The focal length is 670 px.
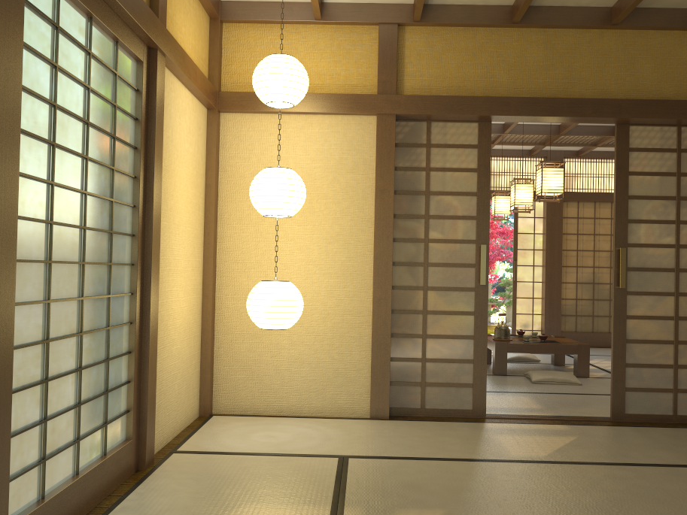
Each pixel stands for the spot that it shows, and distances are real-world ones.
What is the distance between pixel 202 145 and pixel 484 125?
6.87 feet

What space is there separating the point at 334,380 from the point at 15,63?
3.29m

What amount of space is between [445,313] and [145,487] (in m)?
2.57

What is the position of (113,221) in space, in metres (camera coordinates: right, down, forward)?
(-1.08, -0.17, 3.16)

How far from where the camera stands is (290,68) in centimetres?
413

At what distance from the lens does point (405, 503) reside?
3.06 m

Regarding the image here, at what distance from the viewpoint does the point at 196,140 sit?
15.0 feet

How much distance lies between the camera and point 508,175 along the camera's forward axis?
10.2m

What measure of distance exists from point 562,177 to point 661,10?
1860 mm

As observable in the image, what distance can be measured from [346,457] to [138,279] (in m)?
1.53

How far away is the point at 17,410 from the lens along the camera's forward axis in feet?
7.70

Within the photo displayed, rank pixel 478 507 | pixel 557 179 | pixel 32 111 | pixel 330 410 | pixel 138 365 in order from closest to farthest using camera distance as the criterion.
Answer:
pixel 32 111 → pixel 478 507 → pixel 138 365 → pixel 330 410 → pixel 557 179

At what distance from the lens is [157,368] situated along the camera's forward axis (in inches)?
151

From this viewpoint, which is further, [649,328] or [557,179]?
[557,179]

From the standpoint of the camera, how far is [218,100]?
4910mm

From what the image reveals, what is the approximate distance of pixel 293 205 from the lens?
417 cm

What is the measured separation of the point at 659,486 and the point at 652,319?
1881 mm

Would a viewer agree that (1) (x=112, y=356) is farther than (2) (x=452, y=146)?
No

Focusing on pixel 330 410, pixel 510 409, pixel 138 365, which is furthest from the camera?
pixel 510 409

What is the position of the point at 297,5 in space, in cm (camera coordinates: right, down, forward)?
(-34, -185, 490)

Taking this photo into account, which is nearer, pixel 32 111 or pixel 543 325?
pixel 32 111

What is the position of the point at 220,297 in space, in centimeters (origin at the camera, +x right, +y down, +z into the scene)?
(-91, 29, 494)

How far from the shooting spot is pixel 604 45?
489 centimetres
